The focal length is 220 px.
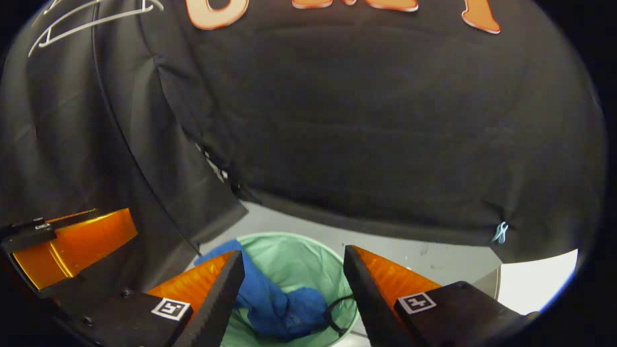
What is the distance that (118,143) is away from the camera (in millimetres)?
585

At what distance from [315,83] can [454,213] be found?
87.5 cm

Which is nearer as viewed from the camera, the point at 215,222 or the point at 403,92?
the point at 403,92

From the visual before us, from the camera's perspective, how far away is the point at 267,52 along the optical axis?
58.1 centimetres

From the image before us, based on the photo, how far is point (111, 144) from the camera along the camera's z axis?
0.56m

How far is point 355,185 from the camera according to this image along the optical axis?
2.825 ft

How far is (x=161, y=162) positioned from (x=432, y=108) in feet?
3.43

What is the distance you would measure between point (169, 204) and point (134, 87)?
1.998 feet

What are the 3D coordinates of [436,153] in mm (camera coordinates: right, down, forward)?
(460, -74, 663)

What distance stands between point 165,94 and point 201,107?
0.647ft

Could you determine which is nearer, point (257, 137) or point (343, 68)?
point (343, 68)

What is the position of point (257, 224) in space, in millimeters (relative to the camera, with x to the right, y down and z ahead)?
(-253, 296, 1024)

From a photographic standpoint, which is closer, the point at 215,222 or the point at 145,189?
the point at 145,189

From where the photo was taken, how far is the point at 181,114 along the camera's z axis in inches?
31.21

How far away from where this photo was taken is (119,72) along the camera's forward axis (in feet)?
1.68

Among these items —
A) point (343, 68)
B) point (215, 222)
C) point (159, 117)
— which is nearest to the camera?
point (343, 68)

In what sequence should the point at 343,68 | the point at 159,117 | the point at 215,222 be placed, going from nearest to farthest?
the point at 343,68, the point at 159,117, the point at 215,222

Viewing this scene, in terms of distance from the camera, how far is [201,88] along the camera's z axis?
2.430 feet

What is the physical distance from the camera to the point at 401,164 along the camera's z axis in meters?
0.74

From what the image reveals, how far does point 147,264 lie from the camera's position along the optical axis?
71.8 centimetres

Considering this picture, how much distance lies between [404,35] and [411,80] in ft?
0.52

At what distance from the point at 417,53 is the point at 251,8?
0.54 m

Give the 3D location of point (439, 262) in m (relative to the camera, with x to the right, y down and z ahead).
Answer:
(0.687, 0.523, 0.857)
